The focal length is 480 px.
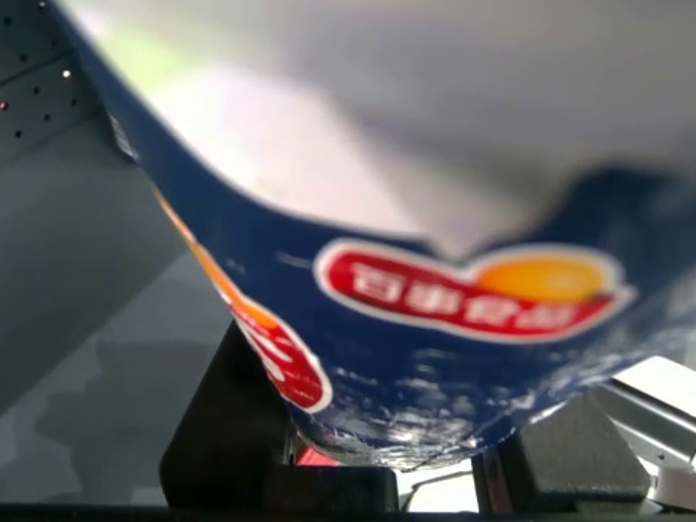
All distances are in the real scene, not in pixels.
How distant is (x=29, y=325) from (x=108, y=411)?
0.075m

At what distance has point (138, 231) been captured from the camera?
328 mm

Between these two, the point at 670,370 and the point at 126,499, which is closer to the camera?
the point at 126,499

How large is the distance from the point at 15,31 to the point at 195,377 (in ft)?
0.834

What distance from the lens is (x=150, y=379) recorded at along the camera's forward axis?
0.880ft

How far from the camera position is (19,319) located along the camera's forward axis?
27.2 cm

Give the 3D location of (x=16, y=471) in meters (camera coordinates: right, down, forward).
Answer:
(-0.165, 0.105, 0.227)

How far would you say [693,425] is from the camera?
0.423 meters

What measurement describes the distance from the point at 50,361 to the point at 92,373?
25mm

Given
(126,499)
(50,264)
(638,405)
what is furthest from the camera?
(638,405)

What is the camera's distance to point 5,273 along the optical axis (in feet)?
0.941

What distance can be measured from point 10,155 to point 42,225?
71mm

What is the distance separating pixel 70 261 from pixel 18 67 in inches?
5.51

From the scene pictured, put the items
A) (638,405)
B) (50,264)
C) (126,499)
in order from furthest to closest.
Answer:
(638,405) → (50,264) → (126,499)

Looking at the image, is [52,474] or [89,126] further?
[89,126]

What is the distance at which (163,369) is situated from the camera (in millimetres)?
273

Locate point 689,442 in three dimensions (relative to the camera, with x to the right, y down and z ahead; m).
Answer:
(0.303, 0.161, 0.420)

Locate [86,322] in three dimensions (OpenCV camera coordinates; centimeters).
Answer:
(-15.9, 3.7, 28.1)

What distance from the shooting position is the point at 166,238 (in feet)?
1.080

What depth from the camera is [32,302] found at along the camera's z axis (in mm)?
280

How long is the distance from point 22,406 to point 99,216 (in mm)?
136

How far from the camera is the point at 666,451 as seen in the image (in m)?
0.423

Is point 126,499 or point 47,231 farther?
point 47,231
